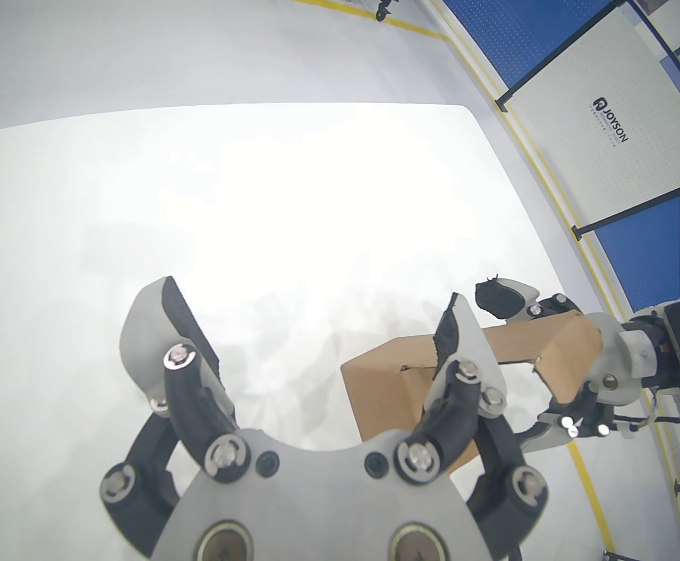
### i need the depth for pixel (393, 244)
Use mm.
roughly 310 mm

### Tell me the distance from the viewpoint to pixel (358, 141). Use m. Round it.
roughly 0.33 m

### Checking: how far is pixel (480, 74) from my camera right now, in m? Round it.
roughly 2.34 m

